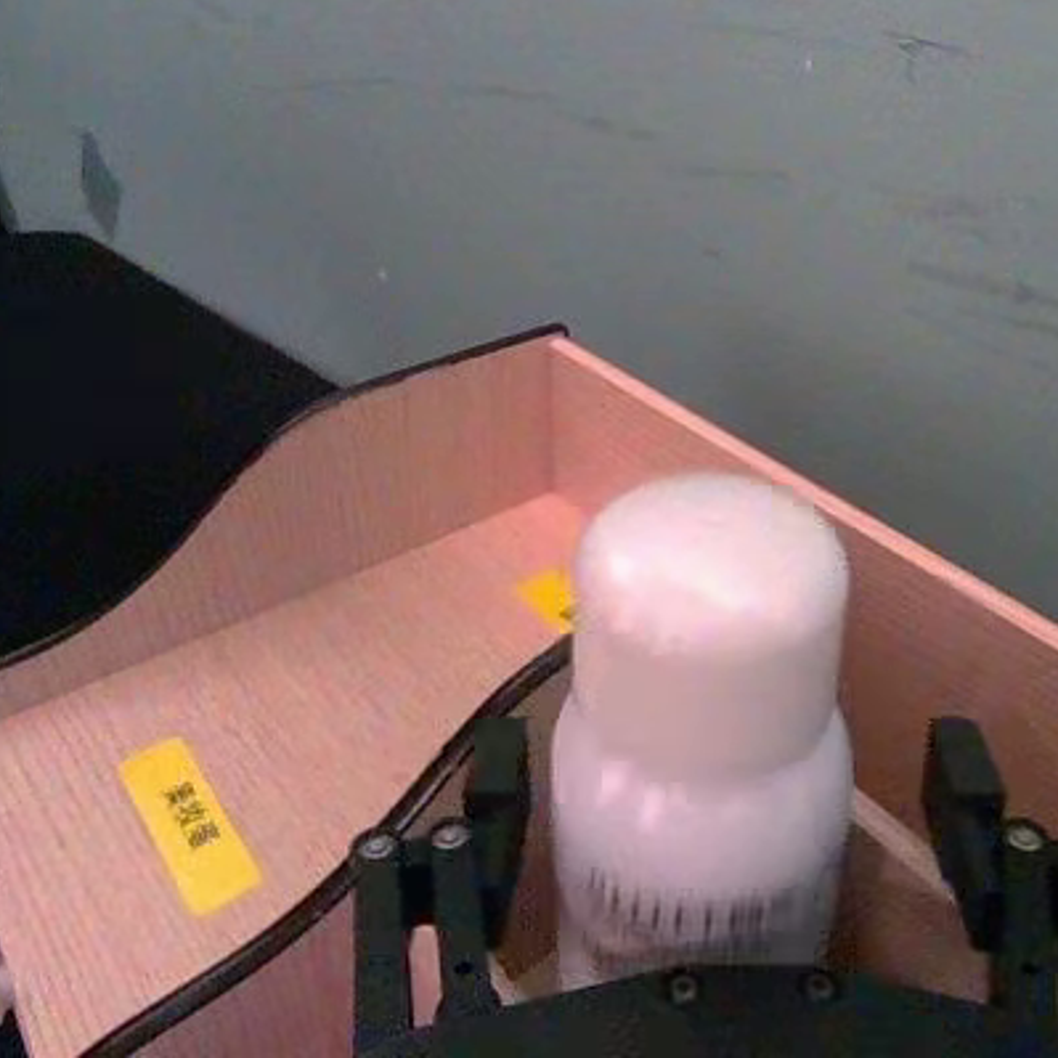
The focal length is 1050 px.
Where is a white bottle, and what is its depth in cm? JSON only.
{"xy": [701, 751], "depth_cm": 12.8}
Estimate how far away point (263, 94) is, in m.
0.516
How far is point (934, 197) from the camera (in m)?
0.287
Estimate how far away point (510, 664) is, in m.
0.267
